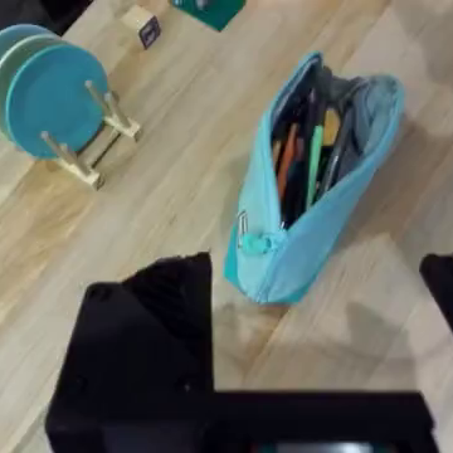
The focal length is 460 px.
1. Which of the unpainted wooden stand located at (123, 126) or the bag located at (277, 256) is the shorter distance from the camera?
bag
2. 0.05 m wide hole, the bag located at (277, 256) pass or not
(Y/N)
N
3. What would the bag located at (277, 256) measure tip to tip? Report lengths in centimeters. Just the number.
22.7
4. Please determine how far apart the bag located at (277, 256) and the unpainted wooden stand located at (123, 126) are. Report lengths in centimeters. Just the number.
23.6
